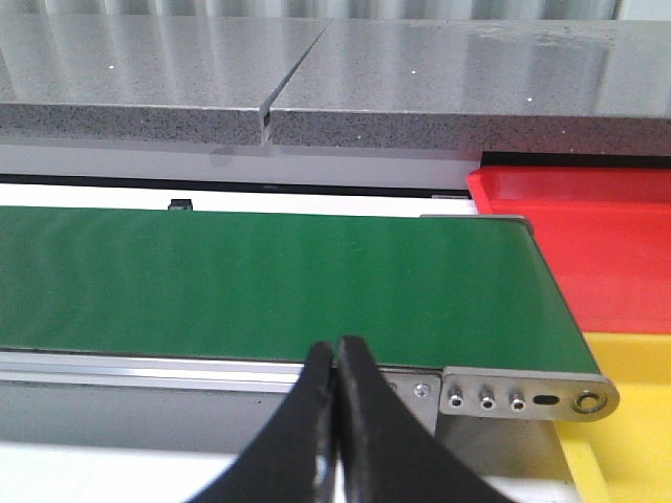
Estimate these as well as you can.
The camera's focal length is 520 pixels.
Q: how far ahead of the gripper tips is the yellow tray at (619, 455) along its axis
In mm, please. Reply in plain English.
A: Counting only the direction the gripper points, the yellow tray at (619, 455) is ahead of the jaw tips by 127 mm.
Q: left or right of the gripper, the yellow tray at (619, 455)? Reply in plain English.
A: In this image, the yellow tray at (619, 455) sits on the gripper's right.
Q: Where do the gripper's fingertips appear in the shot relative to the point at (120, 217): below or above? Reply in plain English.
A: The gripper's fingertips appear below the point at (120, 217) in the shot.
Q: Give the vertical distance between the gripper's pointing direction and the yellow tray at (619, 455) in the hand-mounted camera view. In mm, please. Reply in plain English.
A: In the tool frame, the yellow tray at (619, 455)'s up/down displacement from the approach line is 138 mm down.
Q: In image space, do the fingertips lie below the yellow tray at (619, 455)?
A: No.
